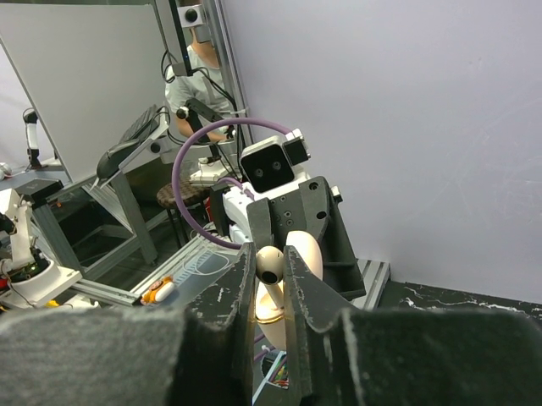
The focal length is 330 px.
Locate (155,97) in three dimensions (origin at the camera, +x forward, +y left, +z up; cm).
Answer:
(247.7, 89.2, 81.8)

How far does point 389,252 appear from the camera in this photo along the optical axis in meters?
0.736

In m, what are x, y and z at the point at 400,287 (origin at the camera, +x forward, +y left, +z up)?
(0.688, -0.264, -0.168)

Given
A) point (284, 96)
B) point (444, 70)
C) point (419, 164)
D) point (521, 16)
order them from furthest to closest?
point (284, 96), point (419, 164), point (444, 70), point (521, 16)

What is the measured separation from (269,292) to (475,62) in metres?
0.532

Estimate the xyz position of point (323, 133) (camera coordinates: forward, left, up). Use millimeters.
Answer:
(686, -103, 152)

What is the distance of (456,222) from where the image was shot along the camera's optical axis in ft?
2.062

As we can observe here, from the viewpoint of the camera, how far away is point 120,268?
8.389 ft

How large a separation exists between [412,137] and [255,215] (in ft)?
1.441

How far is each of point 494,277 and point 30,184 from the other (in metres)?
2.376

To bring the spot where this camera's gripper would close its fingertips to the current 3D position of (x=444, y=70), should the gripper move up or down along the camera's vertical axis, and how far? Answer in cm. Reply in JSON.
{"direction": "up", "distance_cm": 23.8}

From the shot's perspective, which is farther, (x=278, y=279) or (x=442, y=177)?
(x=442, y=177)

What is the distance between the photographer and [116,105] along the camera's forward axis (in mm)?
2208

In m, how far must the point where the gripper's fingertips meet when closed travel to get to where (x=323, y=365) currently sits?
0.100

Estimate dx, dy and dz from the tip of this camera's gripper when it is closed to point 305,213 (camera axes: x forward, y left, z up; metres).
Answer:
(0.106, -0.025, 0.014)

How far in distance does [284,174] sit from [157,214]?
2729mm

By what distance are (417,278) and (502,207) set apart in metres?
0.236

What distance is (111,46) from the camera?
84.46 inches

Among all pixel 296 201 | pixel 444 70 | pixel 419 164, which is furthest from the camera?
pixel 419 164

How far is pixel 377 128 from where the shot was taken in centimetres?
62.5

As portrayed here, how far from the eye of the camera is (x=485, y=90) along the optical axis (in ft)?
1.680

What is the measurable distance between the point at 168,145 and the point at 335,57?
1.419 ft

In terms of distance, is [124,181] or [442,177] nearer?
[442,177]

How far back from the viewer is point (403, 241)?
0.706 meters

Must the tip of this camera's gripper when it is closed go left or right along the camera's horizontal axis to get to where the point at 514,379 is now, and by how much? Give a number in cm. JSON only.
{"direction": "right", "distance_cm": 2.3}

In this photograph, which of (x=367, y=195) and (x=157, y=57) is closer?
(x=367, y=195)

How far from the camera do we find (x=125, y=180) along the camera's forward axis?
245.2 centimetres
